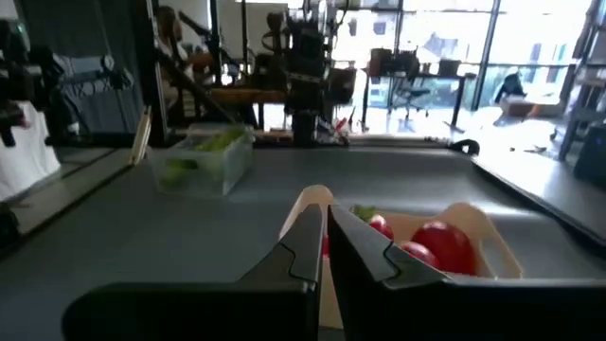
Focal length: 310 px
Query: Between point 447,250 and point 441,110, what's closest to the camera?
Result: Point 447,250.
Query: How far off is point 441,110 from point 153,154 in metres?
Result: 3.650 meters.
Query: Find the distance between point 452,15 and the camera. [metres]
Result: 3.411 meters.
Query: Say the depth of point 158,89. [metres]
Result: 0.739 meters.
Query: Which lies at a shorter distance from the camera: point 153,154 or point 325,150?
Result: Point 153,154.
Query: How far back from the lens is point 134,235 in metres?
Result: 0.391 meters.
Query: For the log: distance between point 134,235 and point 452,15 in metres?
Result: 4.005 meters.
